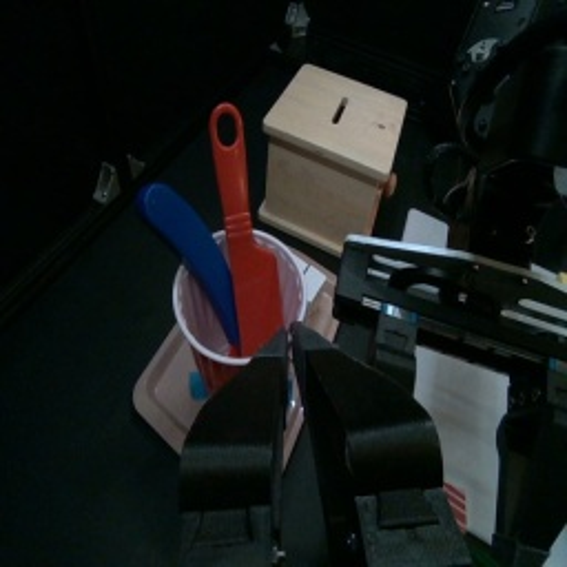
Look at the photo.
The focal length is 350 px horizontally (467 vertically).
**Question:** What's the depth of point (83, 395) in this frame?
**Answer:** 12.8 inches

**Question:** Checking: how far is the cup at (200, 313) from my camera right now?
**Answer:** 11.7 inches

**Question:** Estimate how far point (331, 49) lies from point (335, 207) in the physical scene.
**Answer:** 21.3 inches

